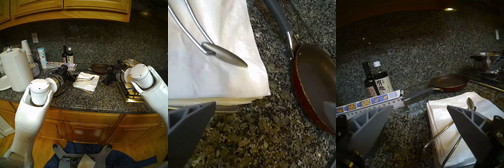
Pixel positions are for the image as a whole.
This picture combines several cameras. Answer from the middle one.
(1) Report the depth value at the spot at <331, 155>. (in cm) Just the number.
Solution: 28.7
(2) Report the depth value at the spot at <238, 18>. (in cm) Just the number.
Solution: 22.0
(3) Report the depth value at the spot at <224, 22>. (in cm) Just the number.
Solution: 20.2
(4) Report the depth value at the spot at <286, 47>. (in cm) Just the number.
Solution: 35.6
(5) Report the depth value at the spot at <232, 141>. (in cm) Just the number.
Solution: 19.6
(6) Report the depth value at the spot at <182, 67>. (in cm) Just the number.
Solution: 15.0
